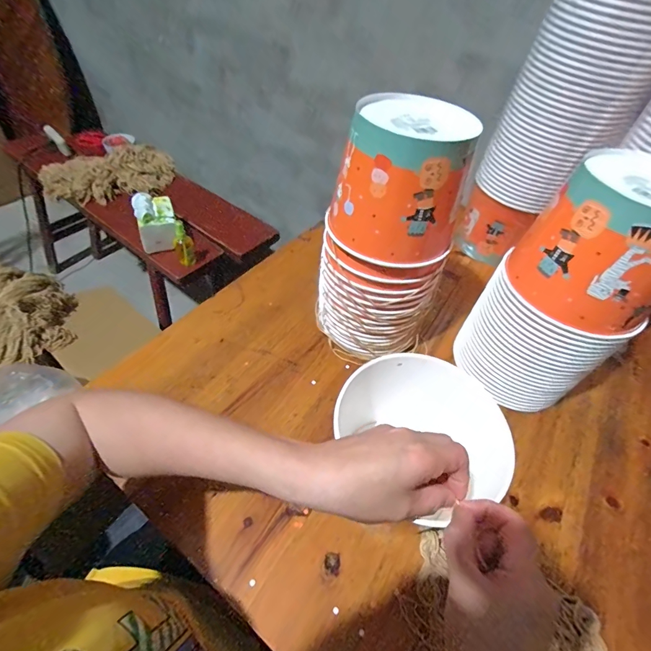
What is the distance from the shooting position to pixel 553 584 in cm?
37.1

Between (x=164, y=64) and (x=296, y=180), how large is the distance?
0.57 metres

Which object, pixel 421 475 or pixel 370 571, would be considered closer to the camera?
pixel 421 475

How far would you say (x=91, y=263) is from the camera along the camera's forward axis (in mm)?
1689

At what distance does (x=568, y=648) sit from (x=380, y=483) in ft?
0.86

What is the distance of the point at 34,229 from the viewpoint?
1.42m

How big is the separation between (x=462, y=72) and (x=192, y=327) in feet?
2.48

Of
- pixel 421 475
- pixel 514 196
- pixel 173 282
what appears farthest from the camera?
pixel 173 282

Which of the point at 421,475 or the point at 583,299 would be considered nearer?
the point at 421,475

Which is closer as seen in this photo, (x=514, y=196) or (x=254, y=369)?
(x=254, y=369)

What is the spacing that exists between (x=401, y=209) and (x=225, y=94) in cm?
111.3

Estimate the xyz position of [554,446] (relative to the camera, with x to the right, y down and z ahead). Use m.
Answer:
(0.307, 0.161, 0.477)

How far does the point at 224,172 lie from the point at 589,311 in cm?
139.8

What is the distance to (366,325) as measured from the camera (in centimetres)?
49.8

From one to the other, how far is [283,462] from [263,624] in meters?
0.20

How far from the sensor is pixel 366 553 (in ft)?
1.25

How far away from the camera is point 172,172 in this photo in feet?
4.06

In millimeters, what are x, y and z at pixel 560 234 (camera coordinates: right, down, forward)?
(238, -92, 360)

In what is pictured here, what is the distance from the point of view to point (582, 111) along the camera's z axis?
50.4 centimetres

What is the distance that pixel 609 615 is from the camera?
360 mm

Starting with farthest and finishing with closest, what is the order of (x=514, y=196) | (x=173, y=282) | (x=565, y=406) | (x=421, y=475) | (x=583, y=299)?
(x=173, y=282) > (x=514, y=196) > (x=565, y=406) > (x=583, y=299) > (x=421, y=475)

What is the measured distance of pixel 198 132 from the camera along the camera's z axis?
1.37m

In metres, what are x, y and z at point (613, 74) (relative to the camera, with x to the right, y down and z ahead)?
(0.374, -0.326, 0.462)
